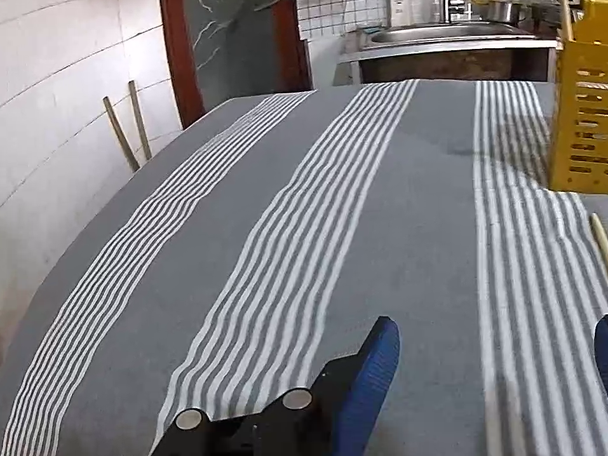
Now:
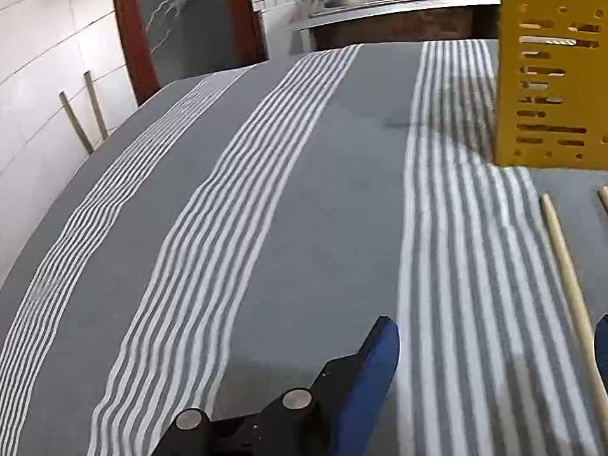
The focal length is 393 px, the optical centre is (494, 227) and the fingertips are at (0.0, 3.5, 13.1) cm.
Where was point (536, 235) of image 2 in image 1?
[588, 245]
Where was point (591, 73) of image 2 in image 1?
out of view
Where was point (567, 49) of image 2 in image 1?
out of view
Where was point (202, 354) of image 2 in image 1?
[295, 328]
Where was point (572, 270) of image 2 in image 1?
out of view
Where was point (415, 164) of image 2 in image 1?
[483, 185]
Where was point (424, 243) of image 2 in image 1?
[496, 248]
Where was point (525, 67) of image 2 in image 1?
[577, 108]
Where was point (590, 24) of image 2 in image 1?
out of view
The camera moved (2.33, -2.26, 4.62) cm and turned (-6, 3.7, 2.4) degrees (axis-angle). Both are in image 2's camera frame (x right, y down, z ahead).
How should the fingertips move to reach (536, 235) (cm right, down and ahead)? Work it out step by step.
Same point in image 1: (588, 245)
Lens distortion: small
Without the rotation = (588, 245) rotated by (6, -3.7, -2.4) degrees = (561, 200)
Disparity in y = 200 - 235 = -35 px
Pixels from centre = 200 - 227 = -27 px
Depth = (focal length * move down - pixels from centre * move ahead) / disparity = (393 * (-2.26) - (-27) * 4.62) / (-35) = (-888.18 - (-124.74)) / (-35) = -763.44 / (-35) = 21.8 cm
Right of the camera = (x - centre x) * depth / focal length = (536 - 494) * 21.8 / 393 = 2.3 cm
Down from the camera = (y - centre y) * depth / focal length = (235 - 227) * 21.8 / 393 = 0.4 cm
Offset = (right, down, depth) - fingertips = (2.3, 0.4, 21.8) - (0.0, 3.5, 13.1) = (2.3, -3.1, 8.7) cm
Between the fingers? no
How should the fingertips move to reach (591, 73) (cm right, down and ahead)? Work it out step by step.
Same point in image 1: out of view, so can't triangulate
Depth by eye ~ 23.3 cm
Right of the camera ~ 6.2 cm
Down from the camera ~ -9.9 cm
Offset = (right, down, depth) - fingertips = (6.2, -9.9, 23.3) - (0.0, 3.5, 13.1) = (6.2, -13.4, 10.2) cm
Between the fingers? no
